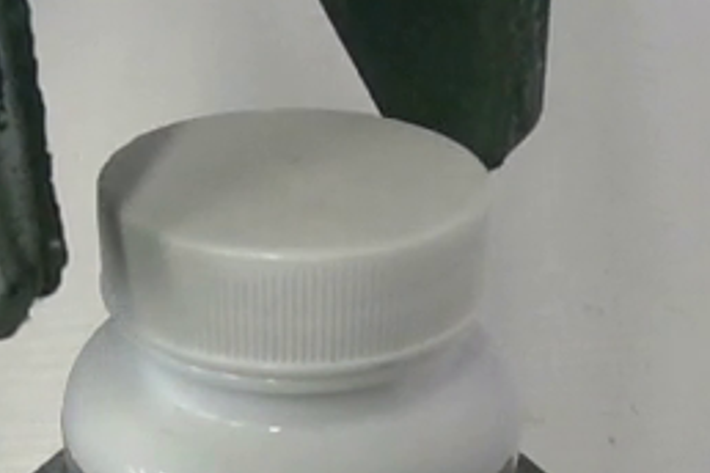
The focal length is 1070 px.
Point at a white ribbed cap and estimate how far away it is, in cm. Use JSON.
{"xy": [282, 240], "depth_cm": 9.4}
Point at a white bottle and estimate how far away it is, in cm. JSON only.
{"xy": [293, 405], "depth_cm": 9.8}
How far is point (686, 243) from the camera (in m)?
0.343
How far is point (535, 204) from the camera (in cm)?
35.4
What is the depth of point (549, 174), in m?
0.357
